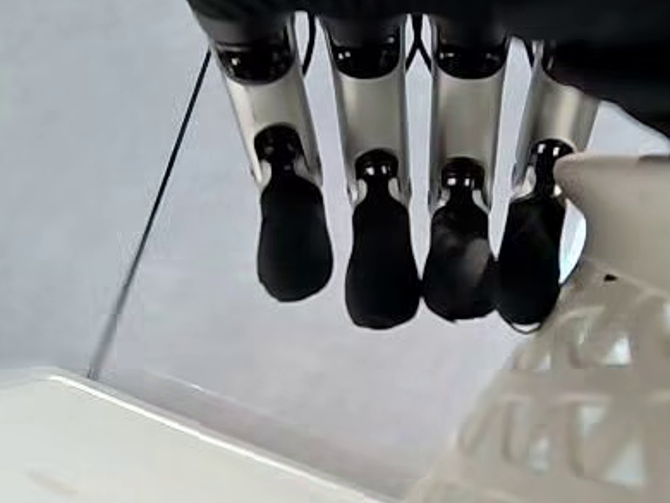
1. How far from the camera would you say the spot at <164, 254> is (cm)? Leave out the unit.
51.9
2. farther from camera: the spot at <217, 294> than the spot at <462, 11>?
Yes.
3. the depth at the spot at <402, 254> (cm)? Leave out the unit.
13.3
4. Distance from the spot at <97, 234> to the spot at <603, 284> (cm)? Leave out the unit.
49.1
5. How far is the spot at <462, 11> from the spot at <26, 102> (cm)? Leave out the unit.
55.2
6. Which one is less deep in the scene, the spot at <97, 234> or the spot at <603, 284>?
spot at <603, 284>
